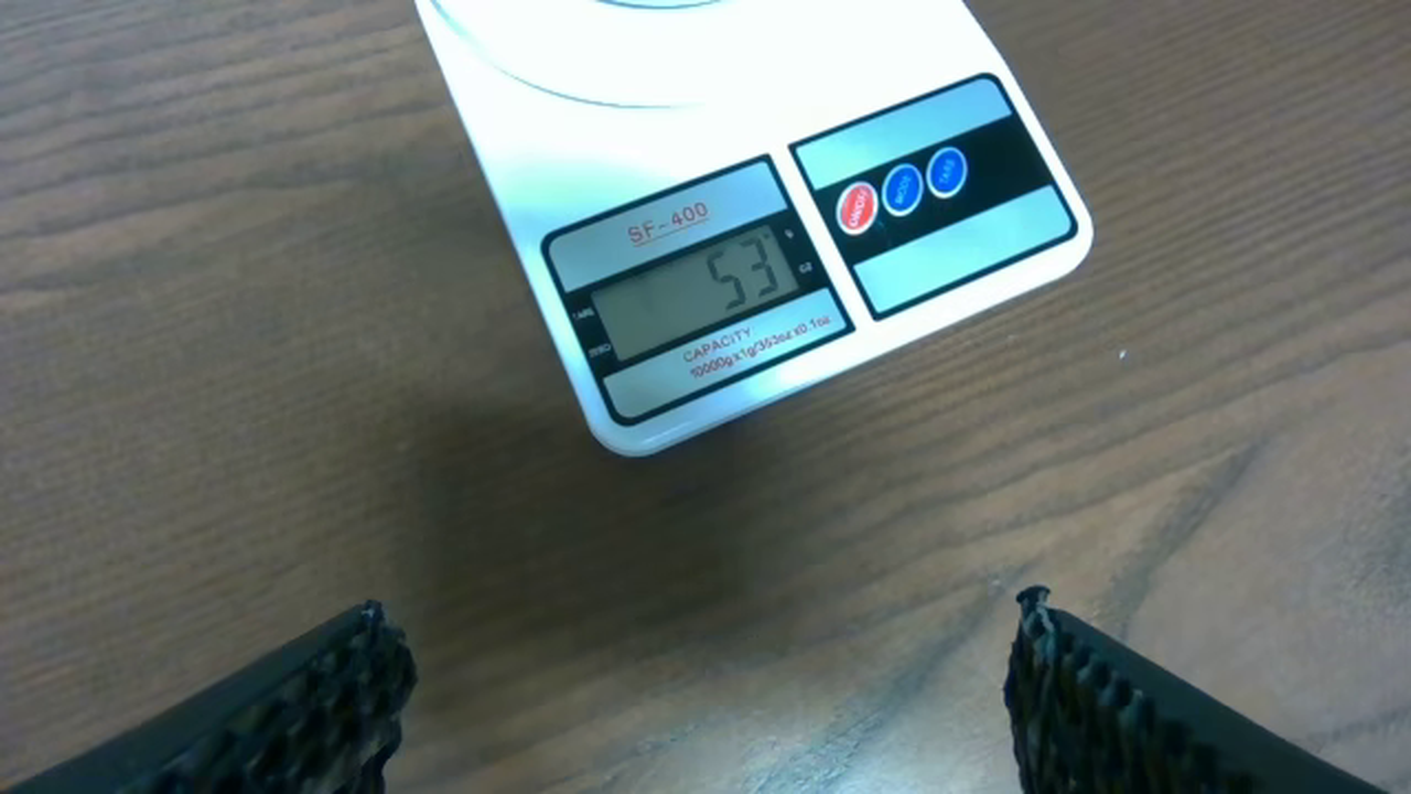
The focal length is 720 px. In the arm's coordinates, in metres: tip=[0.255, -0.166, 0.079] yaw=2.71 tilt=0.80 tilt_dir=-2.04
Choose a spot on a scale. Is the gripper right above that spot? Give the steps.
Scale: pixel (777, 175)
Spot straight below the gripper: (690, 652)
Offset right in the picture ≈ 0.021 m
Offset up in the picture ≈ 0.124 m
Picture right, in the arm's axes = (cos(yaw), sin(yaw)) = (cos(2.71), sin(2.71)) = (-0.908, 0.418)
Picture up, in the arm's axes = (-sin(yaw), cos(yaw)) = (-0.418, -0.908)
Move = offset right · picture right + offset up · picture up = 0.021 · (-0.908, 0.418) + 0.124 · (-0.418, -0.908) = (-0.071, -0.104) m
Goal = tip + move = (0.255, -0.166) + (-0.071, -0.104) = (0.184, -0.270) m
Distance to move = √((-0.071)² + (-0.104)²) = 0.126 m
Lined up (within 0.02 m)? 0.126 ≥ 0.02, so no
